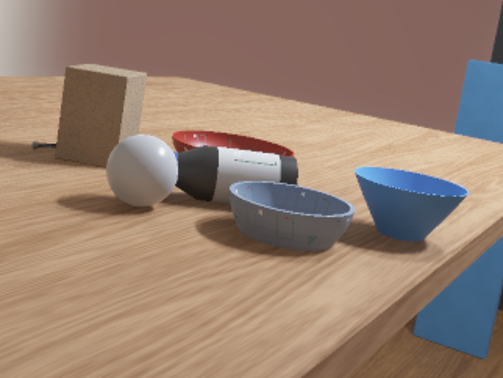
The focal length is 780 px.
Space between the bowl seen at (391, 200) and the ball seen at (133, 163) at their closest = 14.8 cm
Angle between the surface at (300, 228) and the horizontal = 71 degrees
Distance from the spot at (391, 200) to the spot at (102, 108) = 27.6 cm
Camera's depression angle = 13 degrees
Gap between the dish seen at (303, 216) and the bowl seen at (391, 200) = 2.7 cm
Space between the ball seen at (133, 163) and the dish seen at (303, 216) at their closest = 4.3 cm
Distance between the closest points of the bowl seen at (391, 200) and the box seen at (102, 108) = 21.7 cm
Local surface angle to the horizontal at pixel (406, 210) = 59 degrees
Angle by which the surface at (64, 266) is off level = 0 degrees
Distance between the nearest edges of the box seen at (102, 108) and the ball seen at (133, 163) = 9.0 cm
